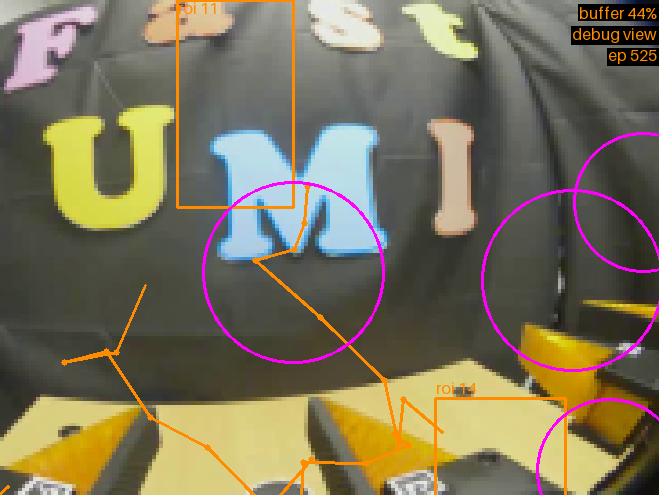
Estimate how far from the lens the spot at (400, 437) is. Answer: 11.0cm
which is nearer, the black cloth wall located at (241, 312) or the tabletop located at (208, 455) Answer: the tabletop
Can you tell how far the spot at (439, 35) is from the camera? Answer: 84.3cm
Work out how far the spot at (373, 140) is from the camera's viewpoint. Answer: 83.5cm
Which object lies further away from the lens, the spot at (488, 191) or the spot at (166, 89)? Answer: the spot at (488, 191)
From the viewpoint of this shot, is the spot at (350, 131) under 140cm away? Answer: yes
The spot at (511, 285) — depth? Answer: 95.7cm
